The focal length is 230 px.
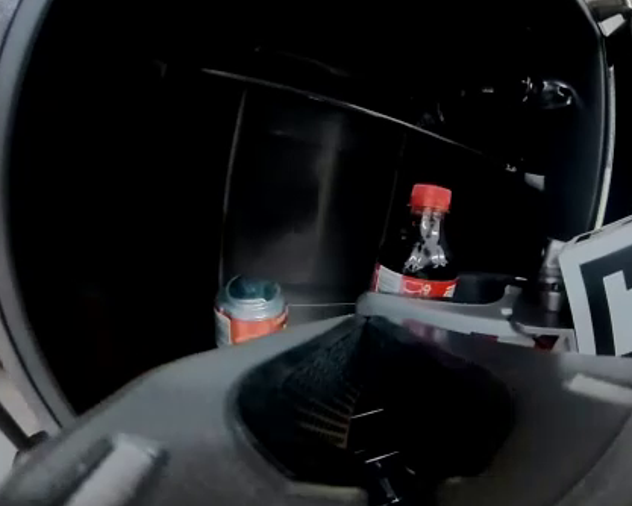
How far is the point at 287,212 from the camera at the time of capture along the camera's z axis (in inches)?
14.51

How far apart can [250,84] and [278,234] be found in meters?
0.236

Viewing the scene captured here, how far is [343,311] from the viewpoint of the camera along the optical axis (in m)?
0.463

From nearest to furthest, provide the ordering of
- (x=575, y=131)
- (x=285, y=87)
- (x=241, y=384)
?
(x=241, y=384), (x=575, y=131), (x=285, y=87)

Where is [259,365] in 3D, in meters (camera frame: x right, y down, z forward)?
(-0.020, 0.038, 0.077)

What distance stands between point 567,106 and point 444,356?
9.43 inches

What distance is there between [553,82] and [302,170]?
1.118 ft

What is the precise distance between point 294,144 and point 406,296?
11.37 inches

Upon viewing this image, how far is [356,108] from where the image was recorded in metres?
0.323

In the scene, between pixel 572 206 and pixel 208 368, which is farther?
pixel 572 206

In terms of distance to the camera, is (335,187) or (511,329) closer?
(511,329)

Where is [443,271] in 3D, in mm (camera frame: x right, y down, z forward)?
(81, 15, 135)

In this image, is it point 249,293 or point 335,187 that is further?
point 335,187

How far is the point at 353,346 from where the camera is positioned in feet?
0.344

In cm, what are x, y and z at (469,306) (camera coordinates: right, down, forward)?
(7.6, 3.1, 10.2)

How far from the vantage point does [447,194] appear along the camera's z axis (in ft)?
0.453

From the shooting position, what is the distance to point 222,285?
0.389m

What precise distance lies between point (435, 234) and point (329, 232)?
0.264 metres

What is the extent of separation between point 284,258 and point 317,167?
0.162 meters

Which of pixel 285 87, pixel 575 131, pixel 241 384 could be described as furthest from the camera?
pixel 285 87

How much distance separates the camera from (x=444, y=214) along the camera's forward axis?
0.141 metres

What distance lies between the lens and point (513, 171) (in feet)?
0.567

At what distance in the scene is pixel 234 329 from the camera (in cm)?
18.7
